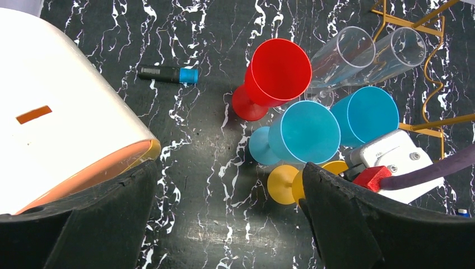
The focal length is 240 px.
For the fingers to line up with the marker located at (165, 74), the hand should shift 12 cm left.
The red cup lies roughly 26 cm from the fingertips.
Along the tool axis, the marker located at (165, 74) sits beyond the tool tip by 28 cm.
